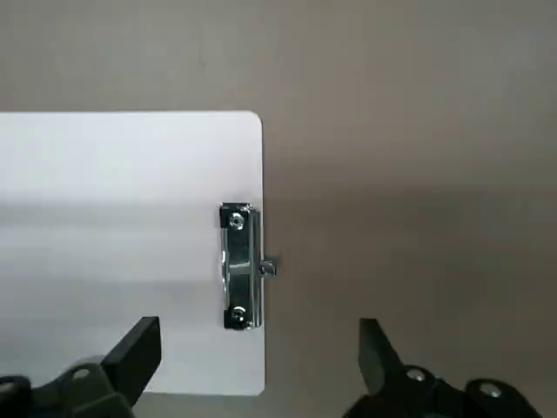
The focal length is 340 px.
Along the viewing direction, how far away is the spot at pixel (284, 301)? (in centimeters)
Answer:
26.0 centimetres
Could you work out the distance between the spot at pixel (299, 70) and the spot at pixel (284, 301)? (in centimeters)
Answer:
16.6 centimetres
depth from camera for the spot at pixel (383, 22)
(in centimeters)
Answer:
21.4 centimetres
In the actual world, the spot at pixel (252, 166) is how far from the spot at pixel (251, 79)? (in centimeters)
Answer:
5.8 centimetres
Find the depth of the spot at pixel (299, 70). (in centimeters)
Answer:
22.2 centimetres
